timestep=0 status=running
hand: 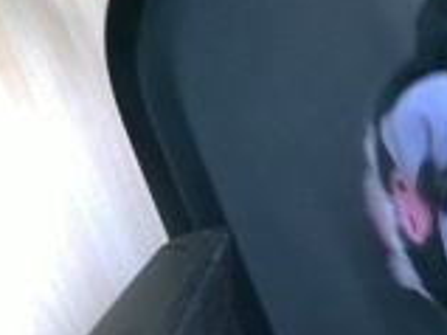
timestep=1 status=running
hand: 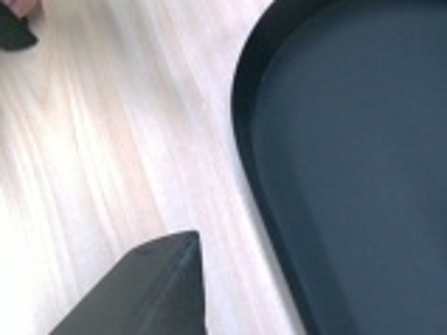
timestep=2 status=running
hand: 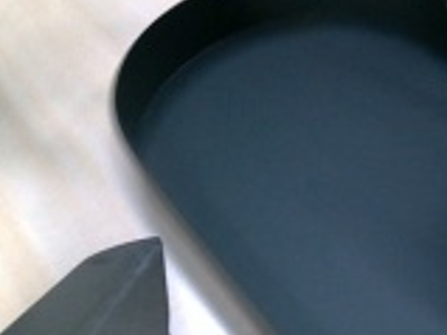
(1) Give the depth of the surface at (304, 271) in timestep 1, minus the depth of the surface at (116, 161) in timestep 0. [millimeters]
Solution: -44
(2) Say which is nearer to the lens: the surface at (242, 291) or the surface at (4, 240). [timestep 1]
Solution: surface at (242, 291)
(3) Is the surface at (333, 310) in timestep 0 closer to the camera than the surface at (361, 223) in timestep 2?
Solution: no
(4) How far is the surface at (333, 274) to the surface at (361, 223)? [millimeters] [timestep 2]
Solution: 25
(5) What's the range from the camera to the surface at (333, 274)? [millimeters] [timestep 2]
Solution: 211
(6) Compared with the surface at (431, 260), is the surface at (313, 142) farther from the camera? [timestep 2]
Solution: yes
